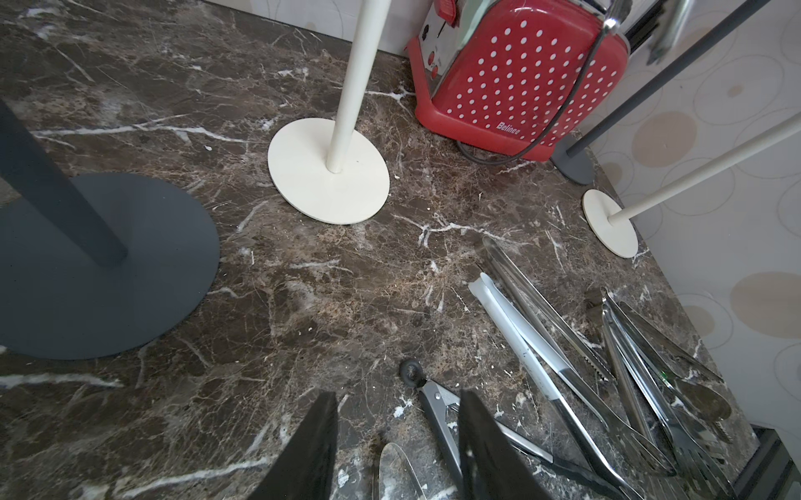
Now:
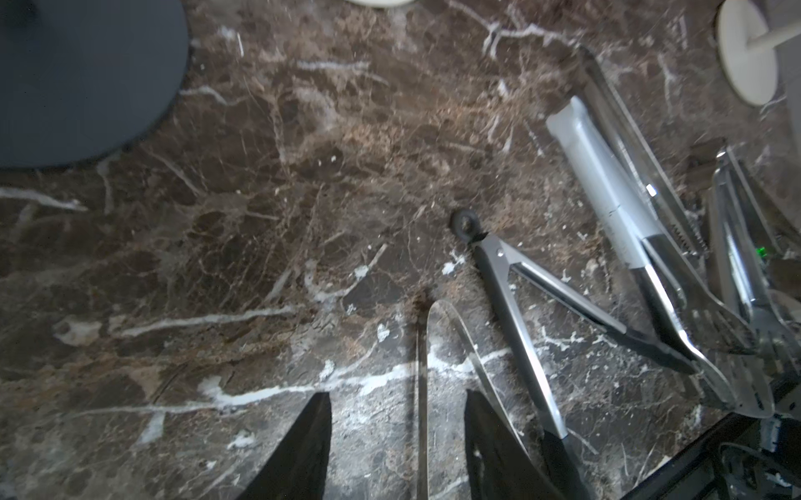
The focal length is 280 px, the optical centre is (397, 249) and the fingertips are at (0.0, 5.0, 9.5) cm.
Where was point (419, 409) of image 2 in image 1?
out of view
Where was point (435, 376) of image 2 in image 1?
out of view
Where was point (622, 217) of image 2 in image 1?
[533, 357]
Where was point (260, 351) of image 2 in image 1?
out of view
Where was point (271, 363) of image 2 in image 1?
out of view
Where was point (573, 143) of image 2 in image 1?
[488, 303]
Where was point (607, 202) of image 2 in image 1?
[520, 346]
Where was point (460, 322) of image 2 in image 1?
[409, 464]
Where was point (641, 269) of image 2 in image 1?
[557, 401]
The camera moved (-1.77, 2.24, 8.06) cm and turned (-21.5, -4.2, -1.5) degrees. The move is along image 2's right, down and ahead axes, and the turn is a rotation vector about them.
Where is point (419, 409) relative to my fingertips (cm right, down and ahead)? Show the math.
Match in image 1: out of view, so can't triangulate
Depth by eye ≈ 18.5 cm
Right of the camera ≈ 1.5 cm
Down from the camera ≈ 9.9 cm
From the fingertips = (right, down, depth) - fingertips = (1.5, 9.9, 18.5) - (0.0, 5.0, 9.5) = (1.5, 4.9, 9.0) cm
Is that point where the fingertips would close? no
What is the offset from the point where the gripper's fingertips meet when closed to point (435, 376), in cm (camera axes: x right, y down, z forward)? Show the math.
Match in image 1: out of view, so can't triangulate
Depth by eye ≈ 19.1 cm
Right of the camera ≈ 2.6 cm
Down from the camera ≈ 8.2 cm
From the fingertips = (right, down, depth) - fingertips = (2.6, 8.2, 19.1) - (0.0, 5.0, 9.5) = (2.6, 3.2, 9.6) cm
Is that point where the fingertips would close? no
